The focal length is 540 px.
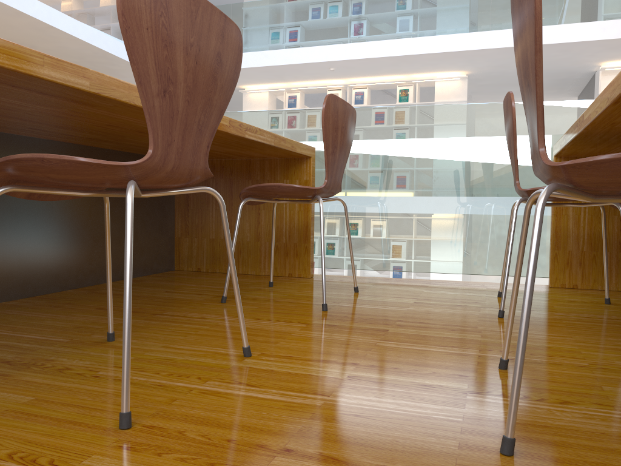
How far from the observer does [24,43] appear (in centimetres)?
717

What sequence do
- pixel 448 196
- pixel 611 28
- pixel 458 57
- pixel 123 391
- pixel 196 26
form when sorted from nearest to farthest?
pixel 123 391, pixel 196 26, pixel 448 196, pixel 611 28, pixel 458 57

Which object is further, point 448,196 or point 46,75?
point 448,196

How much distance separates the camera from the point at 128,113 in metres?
1.36

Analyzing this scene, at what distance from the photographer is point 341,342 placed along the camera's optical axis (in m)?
1.31

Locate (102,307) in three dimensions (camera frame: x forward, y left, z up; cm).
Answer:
(171, 66, -24)

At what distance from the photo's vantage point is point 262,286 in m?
2.22

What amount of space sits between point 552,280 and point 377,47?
5536 millimetres

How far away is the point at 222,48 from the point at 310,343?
693mm

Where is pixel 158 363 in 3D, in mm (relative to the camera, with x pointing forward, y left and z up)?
(1113, 315, -269)

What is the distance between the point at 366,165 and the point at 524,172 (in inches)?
27.5

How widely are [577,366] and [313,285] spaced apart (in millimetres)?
1256

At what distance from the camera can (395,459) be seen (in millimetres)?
701

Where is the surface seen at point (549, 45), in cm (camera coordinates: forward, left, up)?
(652, -289, 228)

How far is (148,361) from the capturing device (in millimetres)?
1121

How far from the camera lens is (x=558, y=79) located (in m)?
8.23

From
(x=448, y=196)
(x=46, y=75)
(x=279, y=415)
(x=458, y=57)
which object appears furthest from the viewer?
(x=458, y=57)

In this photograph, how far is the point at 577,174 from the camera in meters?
0.74

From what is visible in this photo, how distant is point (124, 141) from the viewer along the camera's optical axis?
1946 millimetres

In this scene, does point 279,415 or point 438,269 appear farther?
point 438,269

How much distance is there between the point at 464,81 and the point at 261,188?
274 inches

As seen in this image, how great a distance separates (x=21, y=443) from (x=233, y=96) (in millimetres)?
9581

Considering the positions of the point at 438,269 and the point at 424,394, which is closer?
the point at 424,394
